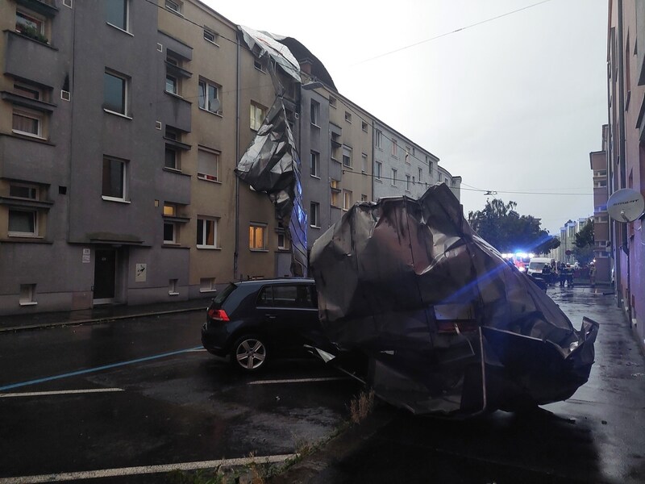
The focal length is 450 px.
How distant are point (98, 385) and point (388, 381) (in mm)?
4157

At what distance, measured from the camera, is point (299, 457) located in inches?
153

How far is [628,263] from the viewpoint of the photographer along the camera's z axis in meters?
13.1

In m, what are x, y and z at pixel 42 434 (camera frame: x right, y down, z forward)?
(-2.81, 1.93, 4.54)

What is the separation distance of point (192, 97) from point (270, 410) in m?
18.2

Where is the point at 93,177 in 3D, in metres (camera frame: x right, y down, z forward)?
(-8.18, -2.31, 16.14)

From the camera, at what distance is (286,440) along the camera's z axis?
177 inches

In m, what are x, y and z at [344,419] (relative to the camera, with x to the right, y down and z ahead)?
(0.25, 1.99, 5.07)

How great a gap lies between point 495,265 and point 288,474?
2.75m

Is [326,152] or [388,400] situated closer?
[388,400]

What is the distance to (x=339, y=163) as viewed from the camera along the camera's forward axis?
32.1m

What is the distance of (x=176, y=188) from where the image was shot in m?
19.5

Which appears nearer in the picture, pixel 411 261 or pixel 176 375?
pixel 411 261

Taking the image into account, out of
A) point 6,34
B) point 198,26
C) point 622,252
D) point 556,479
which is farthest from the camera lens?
point 198,26

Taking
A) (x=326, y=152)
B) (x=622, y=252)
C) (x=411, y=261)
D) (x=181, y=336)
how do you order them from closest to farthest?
(x=411, y=261), (x=181, y=336), (x=622, y=252), (x=326, y=152)

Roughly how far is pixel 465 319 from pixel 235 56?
2207cm

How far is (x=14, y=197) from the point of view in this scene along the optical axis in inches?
546

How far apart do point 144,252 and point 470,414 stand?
16.2 m

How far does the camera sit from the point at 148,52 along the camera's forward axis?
18.4 meters

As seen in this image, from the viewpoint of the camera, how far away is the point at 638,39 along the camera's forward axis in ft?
21.6

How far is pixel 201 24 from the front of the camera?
21.2m

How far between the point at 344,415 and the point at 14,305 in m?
13.0

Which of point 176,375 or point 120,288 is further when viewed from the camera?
point 120,288
